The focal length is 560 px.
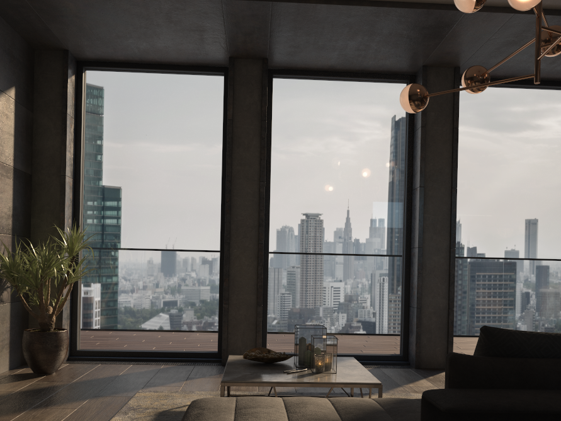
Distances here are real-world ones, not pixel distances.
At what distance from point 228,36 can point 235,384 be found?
326cm

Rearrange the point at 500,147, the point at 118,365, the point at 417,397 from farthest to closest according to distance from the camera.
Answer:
the point at 500,147, the point at 118,365, the point at 417,397

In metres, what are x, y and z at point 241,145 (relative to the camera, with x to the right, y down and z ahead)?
(-0.38, -0.63, 5.55)

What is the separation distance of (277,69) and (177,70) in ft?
3.32

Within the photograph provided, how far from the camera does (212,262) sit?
5.69 m

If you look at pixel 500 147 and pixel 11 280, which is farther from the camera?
pixel 500 147

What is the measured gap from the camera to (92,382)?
4.40 meters

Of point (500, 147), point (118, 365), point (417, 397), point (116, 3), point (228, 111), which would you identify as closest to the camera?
point (417, 397)

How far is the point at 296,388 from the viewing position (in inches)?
171

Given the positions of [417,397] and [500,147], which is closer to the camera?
[417,397]

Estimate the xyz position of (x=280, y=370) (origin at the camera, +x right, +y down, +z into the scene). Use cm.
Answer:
(0, 101, 344)

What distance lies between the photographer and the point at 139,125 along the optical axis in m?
5.80

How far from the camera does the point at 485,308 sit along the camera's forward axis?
5767mm

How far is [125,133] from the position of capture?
228 inches

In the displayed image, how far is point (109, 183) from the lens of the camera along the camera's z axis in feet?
18.8

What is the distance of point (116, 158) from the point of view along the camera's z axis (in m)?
5.75

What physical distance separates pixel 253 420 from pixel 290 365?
5.21 feet

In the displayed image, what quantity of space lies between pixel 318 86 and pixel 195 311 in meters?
2.65

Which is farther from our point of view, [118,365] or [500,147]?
[500,147]

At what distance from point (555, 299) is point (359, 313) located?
211 cm

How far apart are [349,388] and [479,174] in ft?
9.24

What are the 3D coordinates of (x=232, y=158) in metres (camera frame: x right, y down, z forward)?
(-0.47, -0.50, 5.54)

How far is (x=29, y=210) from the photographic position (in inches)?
211
